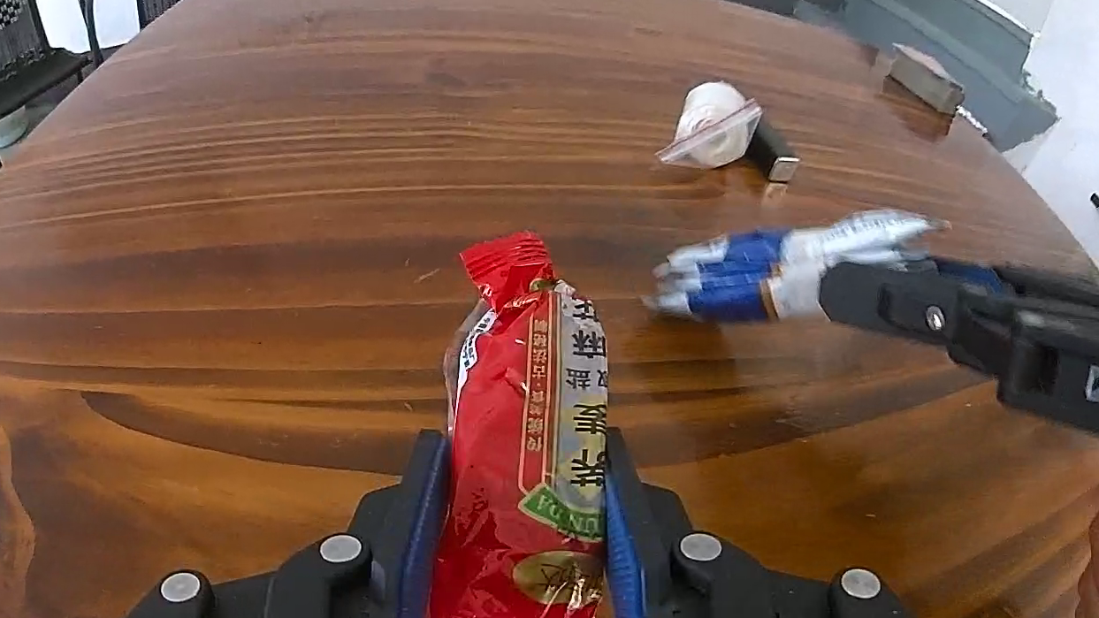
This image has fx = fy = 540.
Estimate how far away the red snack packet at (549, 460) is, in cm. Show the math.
Physical size ≈ 3.3 cm
Edges: (450, 449), (604, 467)
Size in the image = √((604 - 450)² + (467 - 449)²) = 155 px
Depth = focal length × physical size / size in the image = 540 × 3.3 / 155 = 11.5 cm
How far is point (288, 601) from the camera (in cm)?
6.4
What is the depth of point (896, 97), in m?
0.461
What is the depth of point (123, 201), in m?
0.217
